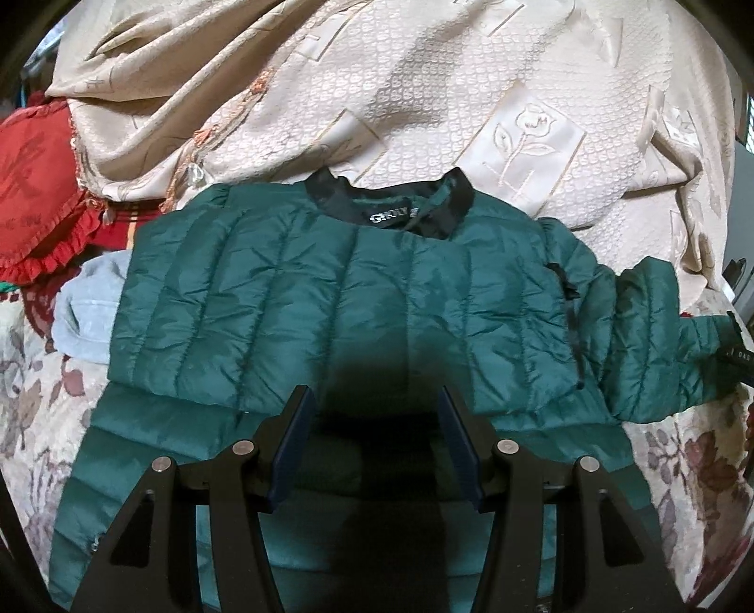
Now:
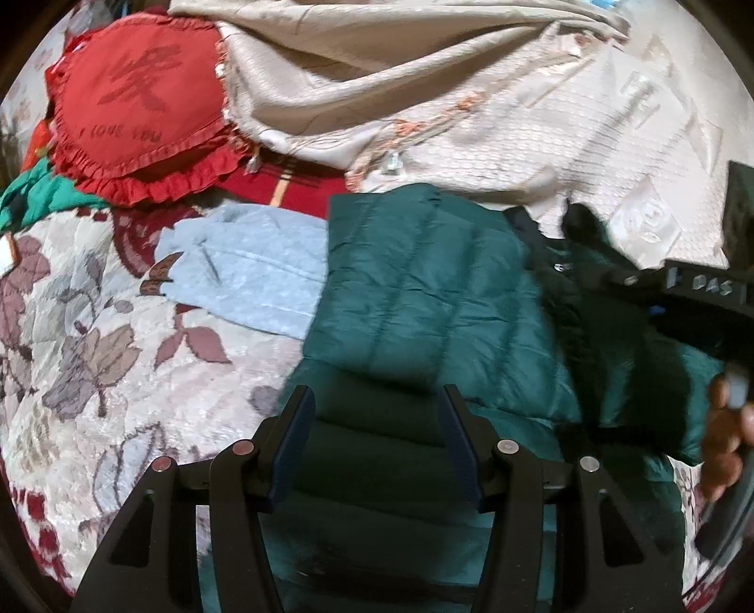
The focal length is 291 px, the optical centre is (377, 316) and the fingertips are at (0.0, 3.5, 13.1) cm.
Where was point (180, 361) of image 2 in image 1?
[60, 400]
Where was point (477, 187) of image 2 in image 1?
[265, 166]
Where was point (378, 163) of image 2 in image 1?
[186, 180]
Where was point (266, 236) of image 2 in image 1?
[100, 282]
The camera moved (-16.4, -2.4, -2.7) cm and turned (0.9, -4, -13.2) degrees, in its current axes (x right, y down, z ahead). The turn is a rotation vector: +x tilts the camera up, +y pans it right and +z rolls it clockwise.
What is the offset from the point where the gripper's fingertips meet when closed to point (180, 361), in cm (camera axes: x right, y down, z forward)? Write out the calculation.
In image 1: (60, 400)
Lens distortion: too large to triangulate
Depth ~ 19.4 cm
Right of the camera ~ -15.9 cm
Down from the camera ~ 3.7 cm
From the fingertips = (right, down, depth) - fingertips = (-15.9, 3.7, 19.4) - (0.0, 3.5, 13.1) = (-15.9, 0.2, 6.3) cm
Between the fingers? no
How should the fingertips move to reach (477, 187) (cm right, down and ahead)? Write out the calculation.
In image 1: (265, 166)
Lens distortion: too large to triangulate
Depth ~ 27.9 cm
Right of the camera ~ 10.8 cm
Down from the camera ~ -13.8 cm
From the fingertips = (right, down, depth) - fingertips = (10.8, -13.8, 27.9) - (0.0, 3.5, 13.1) = (10.8, -17.3, 14.8) cm
Between the fingers? no
